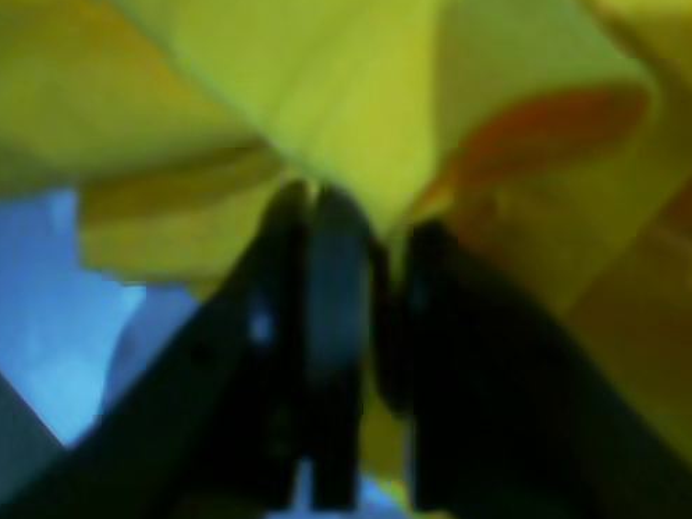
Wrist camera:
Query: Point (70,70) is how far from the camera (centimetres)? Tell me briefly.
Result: From the lens, point (70,70) is about 21.4 cm away.
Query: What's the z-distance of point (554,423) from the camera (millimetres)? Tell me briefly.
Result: Point (554,423) has a depth from the camera of 72 mm.
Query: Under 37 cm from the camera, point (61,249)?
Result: yes
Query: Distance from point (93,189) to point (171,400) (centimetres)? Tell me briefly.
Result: A string stretched from point (171,400) to point (93,189) would measure 16.9 cm.
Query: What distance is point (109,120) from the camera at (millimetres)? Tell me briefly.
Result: Looking through the camera, point (109,120) is about 210 mm away.
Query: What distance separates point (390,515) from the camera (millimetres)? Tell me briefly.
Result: From where the picture was taken, point (390,515) is about 218 mm away.
